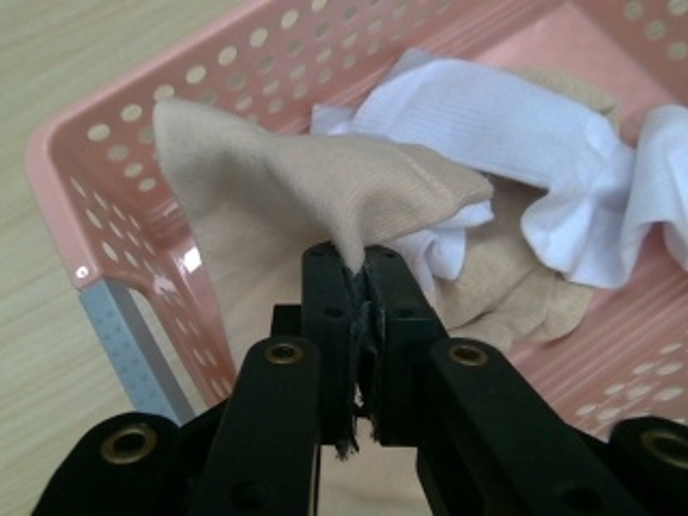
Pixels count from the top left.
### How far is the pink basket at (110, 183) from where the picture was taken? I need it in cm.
20.3

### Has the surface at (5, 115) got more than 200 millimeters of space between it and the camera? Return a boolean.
True

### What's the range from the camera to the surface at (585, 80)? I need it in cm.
26.2

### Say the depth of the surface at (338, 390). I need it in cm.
8.3

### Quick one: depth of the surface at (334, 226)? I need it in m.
0.112

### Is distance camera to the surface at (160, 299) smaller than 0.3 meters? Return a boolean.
True

